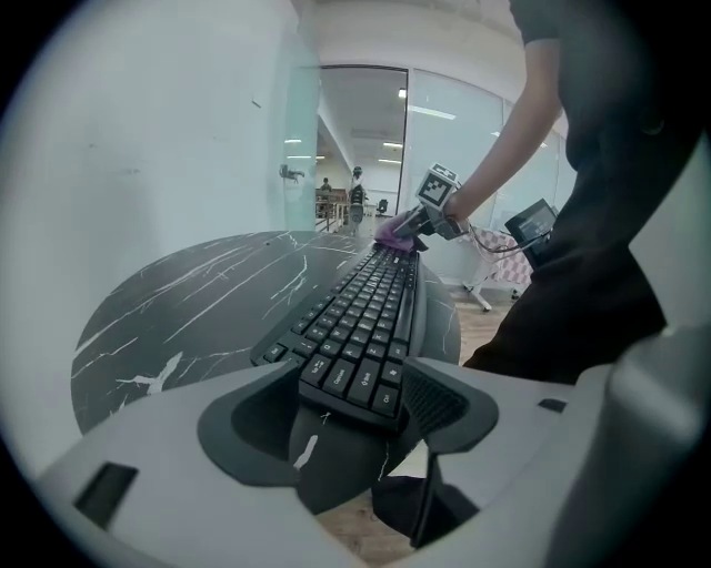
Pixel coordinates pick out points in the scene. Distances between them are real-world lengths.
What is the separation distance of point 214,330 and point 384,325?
0.203m

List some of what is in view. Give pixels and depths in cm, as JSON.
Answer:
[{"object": "cloth", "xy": [390, 234], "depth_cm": 42.8}]

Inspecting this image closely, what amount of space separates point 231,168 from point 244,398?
0.914 meters

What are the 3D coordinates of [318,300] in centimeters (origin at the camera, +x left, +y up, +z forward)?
(4.3, -2.1, 20.3)

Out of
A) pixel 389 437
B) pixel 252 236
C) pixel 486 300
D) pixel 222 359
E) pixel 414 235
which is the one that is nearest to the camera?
pixel 389 437

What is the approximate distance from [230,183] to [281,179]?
0.332 m

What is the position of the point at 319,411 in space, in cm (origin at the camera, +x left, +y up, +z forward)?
(2.5, -9.5, 10.6)

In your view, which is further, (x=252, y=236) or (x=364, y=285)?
(x=252, y=236)

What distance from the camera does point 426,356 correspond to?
155 mm

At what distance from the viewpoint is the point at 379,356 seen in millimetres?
137

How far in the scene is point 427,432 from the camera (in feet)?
0.201

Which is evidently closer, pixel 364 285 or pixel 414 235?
pixel 364 285

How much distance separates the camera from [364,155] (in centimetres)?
289.4

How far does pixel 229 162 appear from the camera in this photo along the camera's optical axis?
54.1 cm

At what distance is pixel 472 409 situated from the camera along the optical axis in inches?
1.60

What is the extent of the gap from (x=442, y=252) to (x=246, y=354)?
6.226 ft

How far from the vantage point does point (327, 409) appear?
0.102 meters

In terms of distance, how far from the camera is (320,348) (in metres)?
0.139
